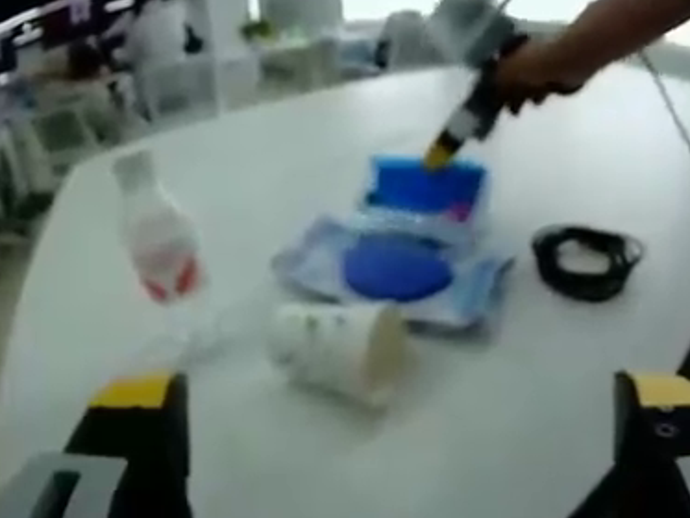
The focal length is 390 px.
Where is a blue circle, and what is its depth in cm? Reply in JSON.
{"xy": [394, 272], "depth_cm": 36.4}
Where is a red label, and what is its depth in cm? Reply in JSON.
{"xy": [184, 276], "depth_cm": 26.1}
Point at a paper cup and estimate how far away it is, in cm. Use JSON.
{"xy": [335, 343], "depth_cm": 23.4}
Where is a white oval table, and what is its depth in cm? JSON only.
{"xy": [269, 502], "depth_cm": 18.3}
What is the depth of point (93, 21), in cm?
211.2
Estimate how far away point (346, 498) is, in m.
0.19
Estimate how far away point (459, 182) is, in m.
0.41
